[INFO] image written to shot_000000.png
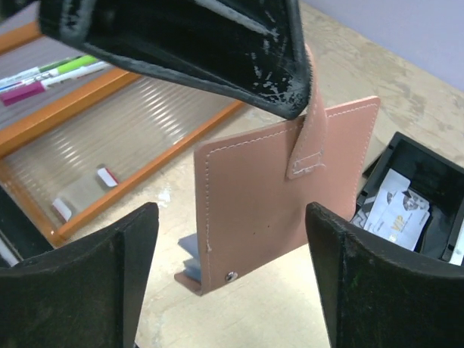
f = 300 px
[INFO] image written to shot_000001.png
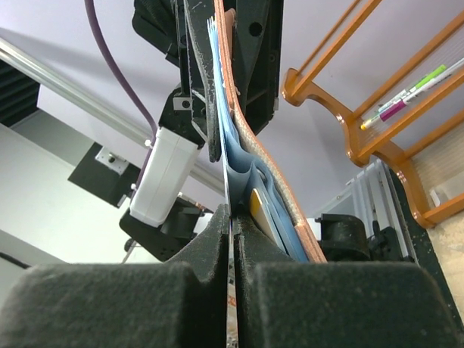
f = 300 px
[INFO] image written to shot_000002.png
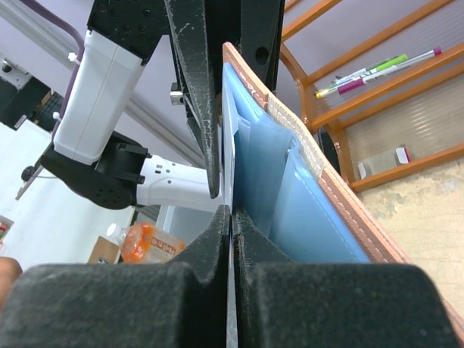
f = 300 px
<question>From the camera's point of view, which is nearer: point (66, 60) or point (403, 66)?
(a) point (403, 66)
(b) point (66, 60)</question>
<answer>a</answer>
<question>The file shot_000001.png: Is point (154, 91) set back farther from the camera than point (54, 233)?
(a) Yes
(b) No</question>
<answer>b</answer>
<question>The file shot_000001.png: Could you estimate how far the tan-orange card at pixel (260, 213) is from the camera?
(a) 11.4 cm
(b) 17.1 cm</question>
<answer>a</answer>
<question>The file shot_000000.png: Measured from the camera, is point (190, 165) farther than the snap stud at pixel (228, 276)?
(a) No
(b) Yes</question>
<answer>b</answer>
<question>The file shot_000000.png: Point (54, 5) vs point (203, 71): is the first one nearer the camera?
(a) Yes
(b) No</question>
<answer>a</answer>
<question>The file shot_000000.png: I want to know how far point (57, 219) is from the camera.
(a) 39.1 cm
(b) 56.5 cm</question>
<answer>a</answer>
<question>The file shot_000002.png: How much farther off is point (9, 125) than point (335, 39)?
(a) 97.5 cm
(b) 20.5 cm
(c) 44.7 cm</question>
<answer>c</answer>
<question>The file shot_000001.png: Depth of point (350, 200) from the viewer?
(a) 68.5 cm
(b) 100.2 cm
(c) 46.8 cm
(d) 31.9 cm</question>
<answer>a</answer>
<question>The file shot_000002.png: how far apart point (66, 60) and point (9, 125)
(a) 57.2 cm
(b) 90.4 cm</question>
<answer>a</answer>
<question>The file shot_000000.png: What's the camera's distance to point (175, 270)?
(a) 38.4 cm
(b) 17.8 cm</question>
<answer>a</answer>
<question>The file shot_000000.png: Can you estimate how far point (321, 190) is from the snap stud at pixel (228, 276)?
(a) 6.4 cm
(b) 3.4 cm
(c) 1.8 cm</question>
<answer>a</answer>
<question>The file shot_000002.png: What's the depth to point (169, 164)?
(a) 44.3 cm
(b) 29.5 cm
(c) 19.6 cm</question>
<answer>a</answer>
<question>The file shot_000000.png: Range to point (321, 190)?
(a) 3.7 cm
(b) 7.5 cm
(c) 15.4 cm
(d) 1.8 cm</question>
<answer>c</answer>
